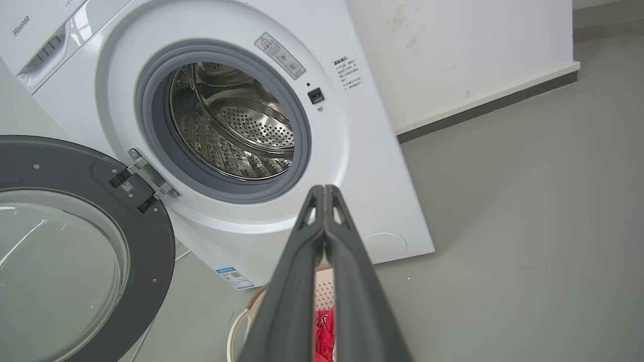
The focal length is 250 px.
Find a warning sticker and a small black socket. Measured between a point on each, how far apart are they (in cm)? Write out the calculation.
Warning sticker: pixel (278, 49), depth ≈ 38.3 cm
Small black socket: pixel (315, 95), depth ≈ 42.1 cm
Gap across the image ≈ 8.2 cm
Depth gap = 42.1 − 38.3 = 3.8 cm
Distance = √(gap across the image² + depth gap²) = √(8.2² + 3.8²) = 9.0 cm
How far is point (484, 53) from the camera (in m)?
0.85
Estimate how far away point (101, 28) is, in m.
0.38
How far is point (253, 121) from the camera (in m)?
0.88
